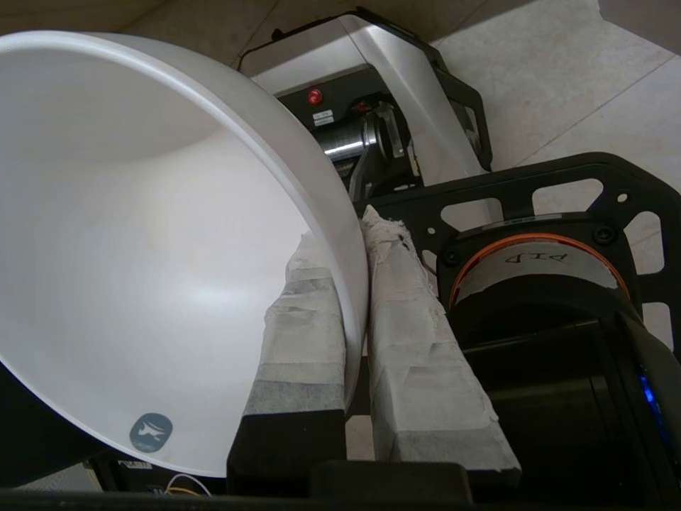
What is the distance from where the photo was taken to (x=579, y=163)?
0.27m

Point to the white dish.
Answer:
[106,240]

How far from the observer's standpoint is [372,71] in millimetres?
839

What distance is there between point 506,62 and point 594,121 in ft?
0.77

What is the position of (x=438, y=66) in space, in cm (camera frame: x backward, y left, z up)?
(-85.2, -18.1, 35.0)

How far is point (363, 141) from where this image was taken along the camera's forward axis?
0.93 meters

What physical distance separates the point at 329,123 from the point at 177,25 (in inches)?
20.70

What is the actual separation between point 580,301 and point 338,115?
76.8 cm

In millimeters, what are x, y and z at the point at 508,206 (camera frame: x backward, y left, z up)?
(-284, -102, 30)

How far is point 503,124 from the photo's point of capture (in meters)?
1.06

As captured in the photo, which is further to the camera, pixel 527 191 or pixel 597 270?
pixel 527 191

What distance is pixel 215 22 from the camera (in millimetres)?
1082

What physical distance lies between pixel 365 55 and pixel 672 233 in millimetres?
679

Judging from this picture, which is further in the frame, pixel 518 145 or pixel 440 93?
pixel 518 145

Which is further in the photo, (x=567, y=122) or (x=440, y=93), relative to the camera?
(x=567, y=122)

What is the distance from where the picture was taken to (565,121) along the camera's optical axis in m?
1.03

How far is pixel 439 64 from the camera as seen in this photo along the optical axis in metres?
0.86

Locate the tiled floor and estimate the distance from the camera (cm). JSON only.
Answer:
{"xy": [602, 91], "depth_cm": 98.6}

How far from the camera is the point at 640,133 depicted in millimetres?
1012
